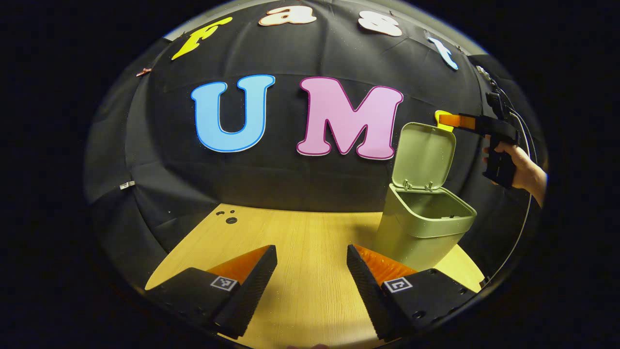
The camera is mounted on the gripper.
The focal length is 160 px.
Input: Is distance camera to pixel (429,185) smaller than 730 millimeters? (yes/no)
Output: yes
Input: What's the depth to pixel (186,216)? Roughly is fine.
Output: 618 millimeters
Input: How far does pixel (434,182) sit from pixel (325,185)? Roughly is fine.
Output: 395 millimeters
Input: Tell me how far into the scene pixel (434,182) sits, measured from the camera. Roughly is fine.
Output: 358 millimeters
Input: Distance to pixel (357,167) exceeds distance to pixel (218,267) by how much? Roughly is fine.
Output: 460 millimeters
